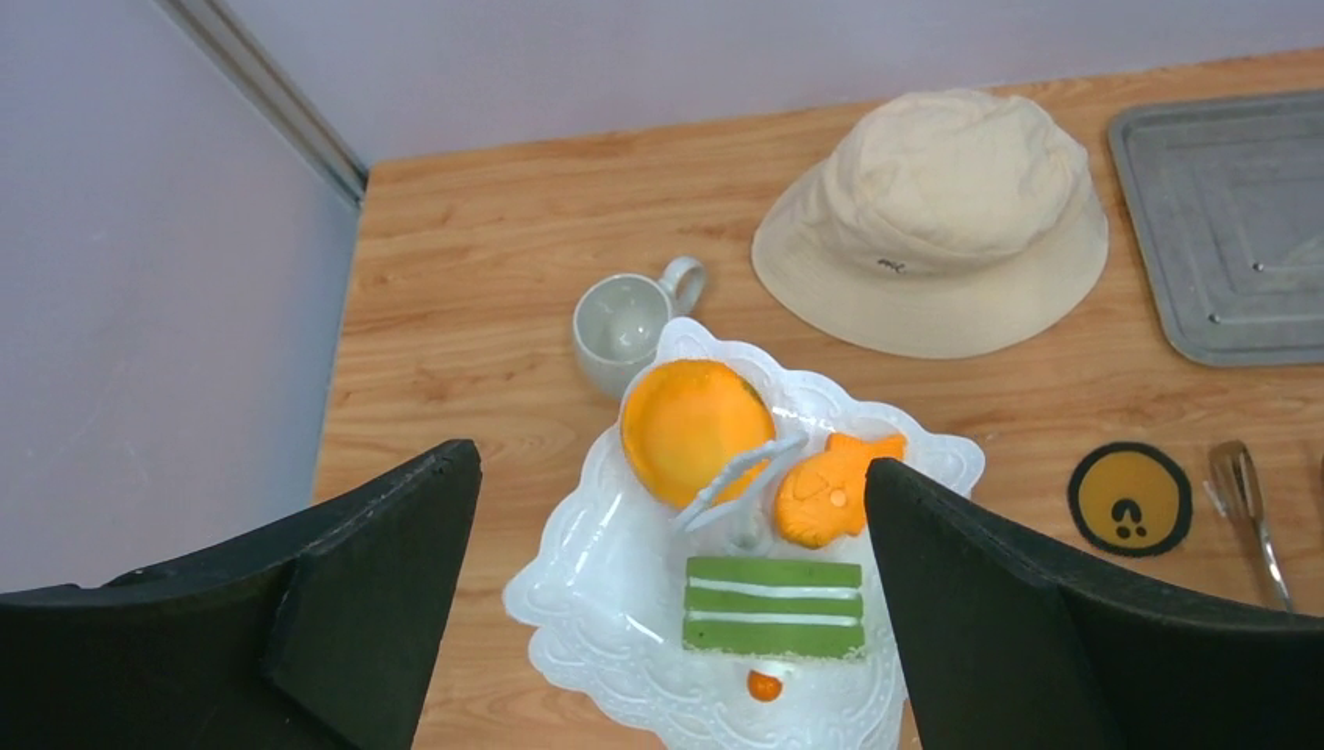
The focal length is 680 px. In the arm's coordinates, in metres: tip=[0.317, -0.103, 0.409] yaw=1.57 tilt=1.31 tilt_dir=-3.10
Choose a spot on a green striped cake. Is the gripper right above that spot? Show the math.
Green striped cake: pixel (770, 608)
Spot straight below the gripper: (716, 563)
Gap right in the image ~ 0.020 m
Gap up in the image ~ -0.016 m
Image right, in the arm's axes = (cos(yaw), sin(yaw)) = (cos(1.57), sin(1.57)) = (0.001, 1.000)
Image up, in the arm's axes = (-sin(yaw), cos(yaw)) = (-1.000, 0.001)
Move = gap right * image right + gap up * image up = 0.020 * (0.001, 1.000) + (-0.016) * (-1.000, 0.001) = (0.016, 0.020) m
Target = tip + move = (0.317, -0.103) + (0.016, 0.020) = (0.333, -0.083) m
Distance to move = sqrt(0.016**2 + 0.020**2) = 0.026 m
Lined up (within 0.02 m)? 0.026 >= 0.02, so no
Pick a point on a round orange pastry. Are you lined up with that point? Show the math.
Round orange pastry: pixel (697, 417)
Spot straight below the gripper: (716, 563)
Gap right in the image ~ -0.006 m
Gap up in the image ~ 0.053 m
Image right, in the arm's axes = (cos(yaw), sin(yaw)) = (cos(1.57), sin(1.57)) = (0.001, 1.000)
Image up, in the arm's axes = (-sin(yaw), cos(yaw)) = (-1.000, 0.001)
Move = gap right * image right + gap up * image up = -0.006 * (0.001, 1.000) + 0.053 * (-1.000, 0.001) = (-0.053, -0.006) m
Target = tip + move = (0.317, -0.103) + (-0.053, -0.006) = (0.264, -0.109) m
Distance to move = sqrt((-0.053)**2 + (-0.006)**2) = 0.053 m
Lined up (within 0.02 m)? 0.053 >= 0.02, so no
